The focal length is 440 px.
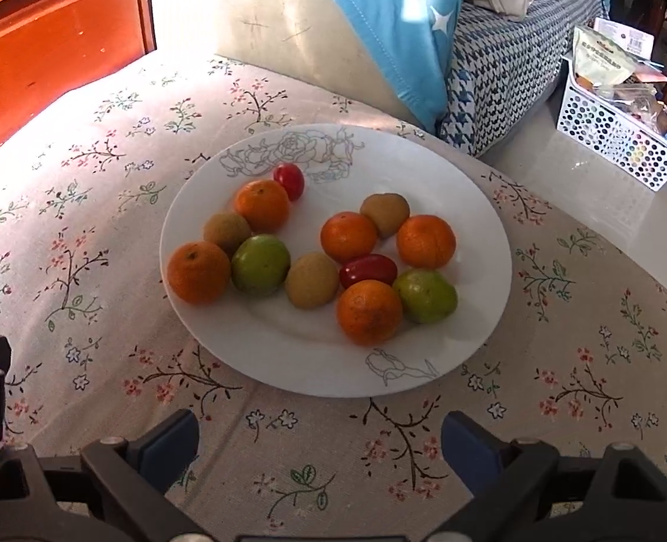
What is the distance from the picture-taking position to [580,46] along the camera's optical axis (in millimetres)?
859

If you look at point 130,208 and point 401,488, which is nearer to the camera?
point 401,488

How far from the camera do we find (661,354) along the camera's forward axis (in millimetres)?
235

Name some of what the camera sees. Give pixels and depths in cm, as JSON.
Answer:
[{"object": "white plate", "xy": [479, 225], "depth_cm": 26.6}, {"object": "flowered cloth", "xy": [48, 248], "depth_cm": 25.2}]

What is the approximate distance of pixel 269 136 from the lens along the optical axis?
30.2cm

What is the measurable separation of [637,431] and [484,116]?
48.2 cm

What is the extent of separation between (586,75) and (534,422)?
104.1cm

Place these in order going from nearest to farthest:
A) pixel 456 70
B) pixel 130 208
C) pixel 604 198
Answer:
pixel 130 208 < pixel 456 70 < pixel 604 198

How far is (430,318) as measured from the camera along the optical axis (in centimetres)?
21.2

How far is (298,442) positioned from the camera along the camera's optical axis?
0.625 feet

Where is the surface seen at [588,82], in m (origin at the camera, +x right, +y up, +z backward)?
(0.639, 0.489, -0.896)

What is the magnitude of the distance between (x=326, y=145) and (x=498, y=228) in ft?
0.430

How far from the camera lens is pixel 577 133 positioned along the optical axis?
3.354 feet

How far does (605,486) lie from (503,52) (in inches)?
23.44

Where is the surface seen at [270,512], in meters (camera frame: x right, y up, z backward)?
(-0.027, -0.105, -0.168)

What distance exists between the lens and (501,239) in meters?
0.257

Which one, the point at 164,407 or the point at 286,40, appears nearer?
the point at 164,407

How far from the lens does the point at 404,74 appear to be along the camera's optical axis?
31.8 cm
